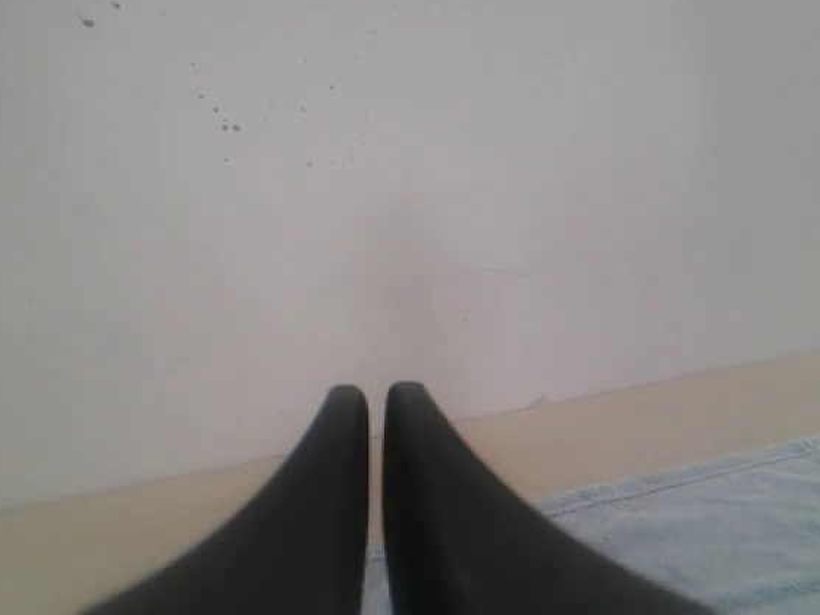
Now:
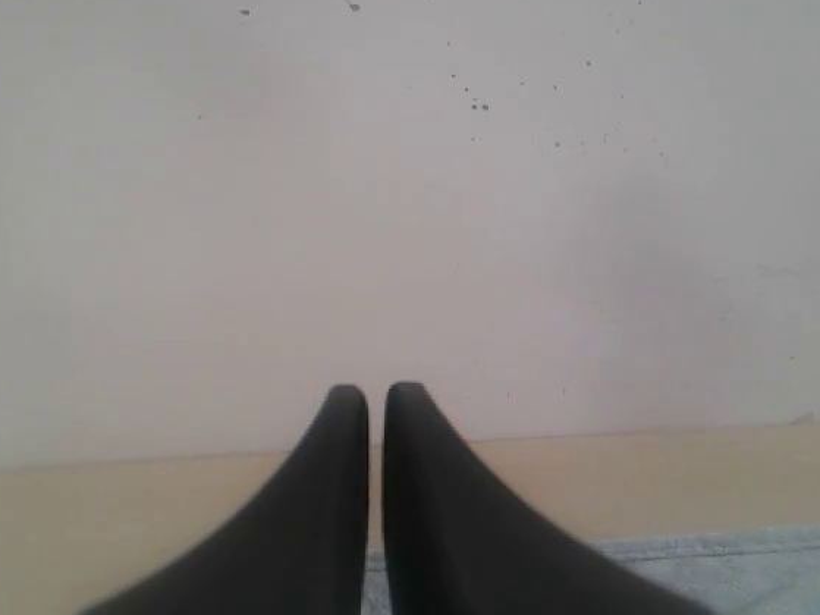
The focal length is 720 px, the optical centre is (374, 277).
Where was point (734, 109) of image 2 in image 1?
[462, 129]
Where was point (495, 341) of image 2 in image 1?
[264, 359]
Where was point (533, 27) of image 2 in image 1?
[276, 50]
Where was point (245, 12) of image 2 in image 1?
out of view
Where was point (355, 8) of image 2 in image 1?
[89, 24]
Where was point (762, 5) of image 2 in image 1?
[477, 36]
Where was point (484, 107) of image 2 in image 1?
[235, 128]
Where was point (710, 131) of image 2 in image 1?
[444, 149]
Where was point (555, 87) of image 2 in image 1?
[302, 108]
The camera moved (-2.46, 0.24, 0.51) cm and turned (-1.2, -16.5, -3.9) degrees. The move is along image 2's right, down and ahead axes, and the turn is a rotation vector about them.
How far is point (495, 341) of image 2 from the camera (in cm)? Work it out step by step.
In image 1: (264, 359)
Lens distortion: small
With the camera's turn undone = (264, 359) rotated by (1.2, 16.5, 3.9) degrees = (468, 343)
Disparity in x = 468 − 495 = -27 px
Pixels from centre = 468 − 374 = 94 px
Depth = (focal length × move right − pixels from centre × move ahead) / disparity = (720 × (-2.46) − 94 × 0.51) / (-27) = (-1771.2 − 47.94) / (-27) = -1819.14 / (-27) = 67.4 cm
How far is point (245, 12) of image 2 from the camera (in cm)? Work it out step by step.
In image 1: out of view, so can't triangulate
Estimated depth ≈ 63.2 cm
